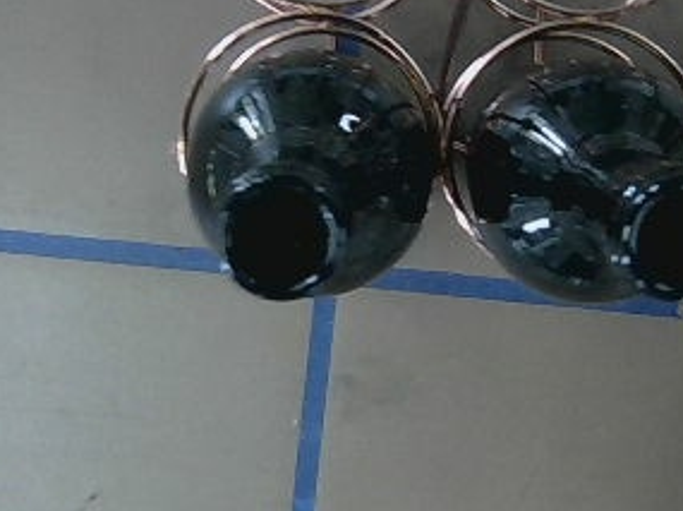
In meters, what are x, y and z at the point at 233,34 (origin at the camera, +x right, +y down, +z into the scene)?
(-0.045, -0.092, 0.468)

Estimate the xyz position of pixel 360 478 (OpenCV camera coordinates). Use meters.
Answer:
(0.009, 0.098, 0.489)

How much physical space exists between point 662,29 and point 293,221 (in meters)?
0.290

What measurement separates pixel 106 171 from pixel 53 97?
3.8 centimetres

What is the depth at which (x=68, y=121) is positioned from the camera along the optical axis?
477mm

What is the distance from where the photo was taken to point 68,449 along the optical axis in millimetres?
495

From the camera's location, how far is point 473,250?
18.68 inches

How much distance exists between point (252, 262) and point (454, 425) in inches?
10.93

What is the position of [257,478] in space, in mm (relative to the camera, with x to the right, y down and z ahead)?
(-37, 98, 492)

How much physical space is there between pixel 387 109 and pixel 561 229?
0.059 metres

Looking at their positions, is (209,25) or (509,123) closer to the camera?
(509,123)

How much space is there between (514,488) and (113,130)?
0.232m

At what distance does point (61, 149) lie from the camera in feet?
1.572

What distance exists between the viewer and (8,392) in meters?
0.493

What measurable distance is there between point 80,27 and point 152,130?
5.1 centimetres

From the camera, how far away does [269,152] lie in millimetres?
290

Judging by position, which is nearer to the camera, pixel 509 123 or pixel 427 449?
pixel 509 123

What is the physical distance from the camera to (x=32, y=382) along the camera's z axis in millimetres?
492

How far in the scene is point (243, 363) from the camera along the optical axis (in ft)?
1.595

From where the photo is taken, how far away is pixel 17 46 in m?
0.475

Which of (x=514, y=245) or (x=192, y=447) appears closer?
(x=514, y=245)
